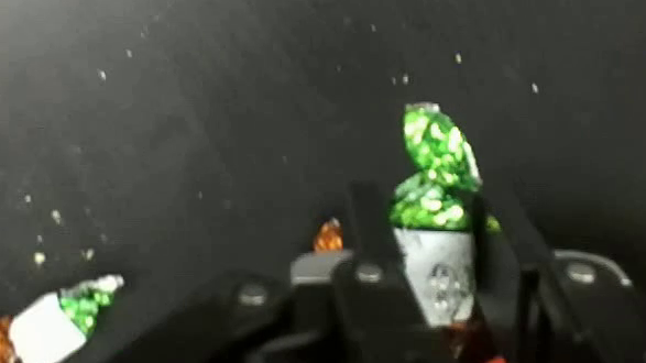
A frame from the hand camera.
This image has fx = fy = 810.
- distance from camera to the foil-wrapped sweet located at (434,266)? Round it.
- 16 centimetres
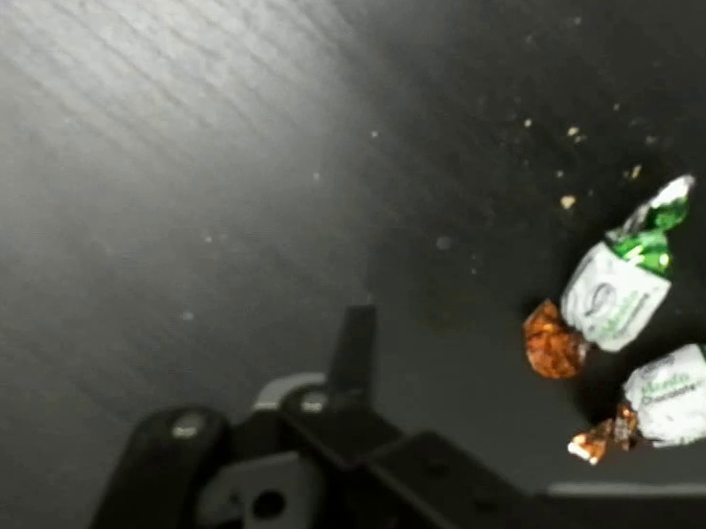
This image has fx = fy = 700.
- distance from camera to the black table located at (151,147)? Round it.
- 17 centimetres
